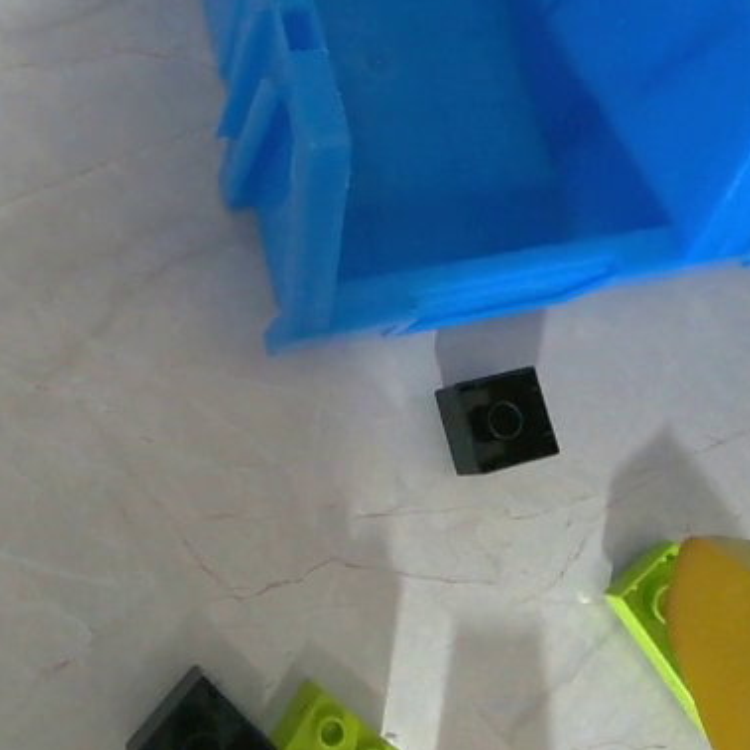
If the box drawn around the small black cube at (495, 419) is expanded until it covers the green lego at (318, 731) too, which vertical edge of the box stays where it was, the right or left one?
right
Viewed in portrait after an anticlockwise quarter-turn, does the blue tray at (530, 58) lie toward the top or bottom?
top
